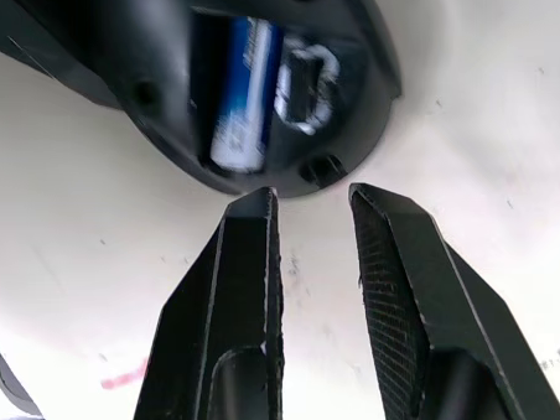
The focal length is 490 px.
Query: Would you mind estimating how wide the blue-and-white battery is in cm? Number only.
Result: 1.1
